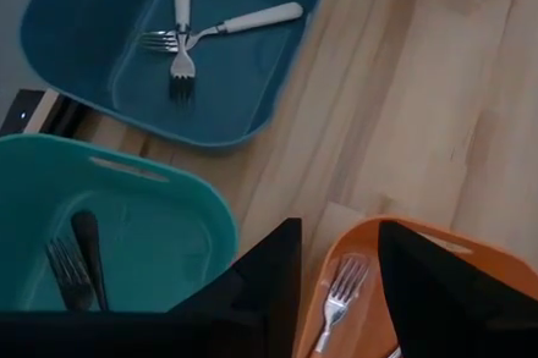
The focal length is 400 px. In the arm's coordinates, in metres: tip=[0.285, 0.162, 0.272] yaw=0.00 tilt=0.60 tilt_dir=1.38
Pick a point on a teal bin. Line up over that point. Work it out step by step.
Teal bin: pixel (33, 179)
Where the gripper would land: (287, 262)
Gap right in the picture ~ -0.199 m
Gap up in the picture ~ 0.060 m
Picture right, in the arm's axes = (cos(yaw), sin(yaw)) = (cos(0.00), sin(0.00)) = (1.000, 0.000)
Picture up, in the arm's axes = (-sin(yaw), cos(yaw)) = (0.000, 1.000)
Move = gap right * picture right + gap up * picture up = -0.199 * (1.000, 0.000) + 0.060 * (0.000, 1.000) = (-0.199, 0.060) m
Goal = tip + move = (0.285, 0.162) + (-0.199, 0.060) = (0.086, 0.222) m
Distance to move = sqrt((-0.199)**2 + 0.060**2) = 0.208 m
Lined up to begin with (within 0.02 m)? 0.208 >= 0.02, so no
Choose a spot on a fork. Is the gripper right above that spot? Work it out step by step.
Fork: pixel (66, 262)
Where the gripper would land: (287, 262)
Gap right in the picture ~ -0.195 m
Gap up in the picture ~ 0.000 m
Picture right, in the arm's axes = (cos(yaw), sin(yaw)) = (cos(0.00), sin(0.00)) = (1.000, 0.000)
Picture up, in the arm's axes = (-sin(yaw), cos(yaw)) = (0.000, 1.000)
Move = gap right * picture right + gap up * picture up = -0.195 * (1.000, 0.000) + 0.000 * (0.000, 1.000) = (-0.195, 0.000) m
Goal = tip + move = (0.285, 0.162) + (-0.195, 0.000) = (0.090, 0.162) m
Distance to move = sqrt((-0.195)**2 + 0.000**2) = 0.195 m
Lined up (within 0.02 m)? 0.195 >= 0.02, so no
